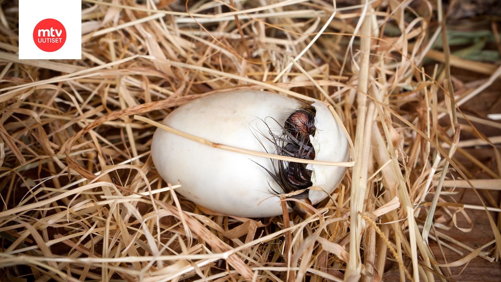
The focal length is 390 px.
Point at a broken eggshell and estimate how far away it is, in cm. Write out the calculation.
Location: (237, 168)
Endpoints: (151, 153), (347, 150)
Size in the image = √((347 − 151)² + (153 − 150)²) = 196 px
Physical size ≈ 6.9 cm
Depth = focal length × physical size ÷ size in the image = 390 × 6.9 ÷ 196 = 13.7 cm
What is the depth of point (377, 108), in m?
0.16
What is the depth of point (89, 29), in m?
0.18
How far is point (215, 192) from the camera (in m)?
0.14
